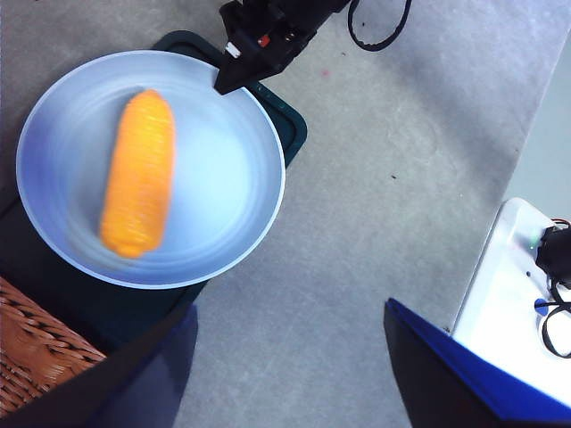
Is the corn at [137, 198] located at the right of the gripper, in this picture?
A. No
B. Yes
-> A. No
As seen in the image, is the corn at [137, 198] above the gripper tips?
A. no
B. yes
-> B. yes
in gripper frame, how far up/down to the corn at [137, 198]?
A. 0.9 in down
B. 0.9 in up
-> A. 0.9 in down
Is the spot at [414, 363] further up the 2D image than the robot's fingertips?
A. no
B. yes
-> A. no
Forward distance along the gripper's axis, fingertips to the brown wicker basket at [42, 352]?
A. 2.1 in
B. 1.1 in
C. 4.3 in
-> C. 4.3 in
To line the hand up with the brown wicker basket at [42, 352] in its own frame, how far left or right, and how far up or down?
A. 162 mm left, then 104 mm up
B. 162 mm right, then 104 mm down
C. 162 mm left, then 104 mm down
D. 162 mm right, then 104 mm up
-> C. 162 mm left, then 104 mm down
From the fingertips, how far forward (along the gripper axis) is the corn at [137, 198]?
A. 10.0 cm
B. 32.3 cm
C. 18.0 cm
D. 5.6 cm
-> C. 18.0 cm
